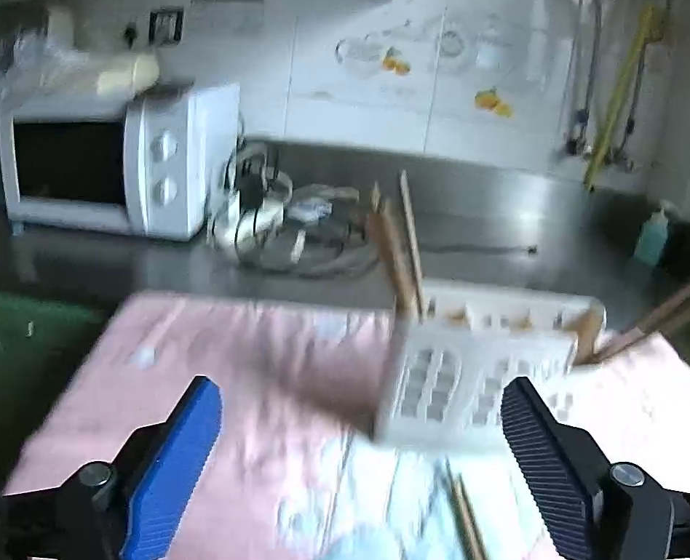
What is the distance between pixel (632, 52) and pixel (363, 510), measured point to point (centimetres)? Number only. 111.4
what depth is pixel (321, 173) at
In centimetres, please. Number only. 103.3
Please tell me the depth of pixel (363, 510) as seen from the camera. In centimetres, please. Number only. 32.7
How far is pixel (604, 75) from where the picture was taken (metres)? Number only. 0.896
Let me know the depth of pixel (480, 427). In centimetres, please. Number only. 36.3
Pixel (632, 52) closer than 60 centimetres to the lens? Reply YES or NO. NO
